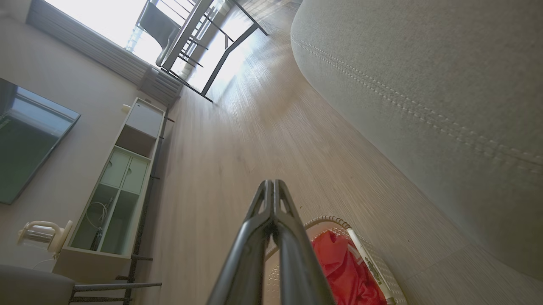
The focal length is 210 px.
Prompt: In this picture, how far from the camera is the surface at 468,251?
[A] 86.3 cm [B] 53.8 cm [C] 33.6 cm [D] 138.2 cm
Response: [C] 33.6 cm

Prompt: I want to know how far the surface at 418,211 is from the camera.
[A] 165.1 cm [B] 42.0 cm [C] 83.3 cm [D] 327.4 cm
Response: [B] 42.0 cm

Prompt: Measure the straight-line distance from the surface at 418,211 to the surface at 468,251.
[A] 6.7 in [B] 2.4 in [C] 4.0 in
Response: [C] 4.0 in

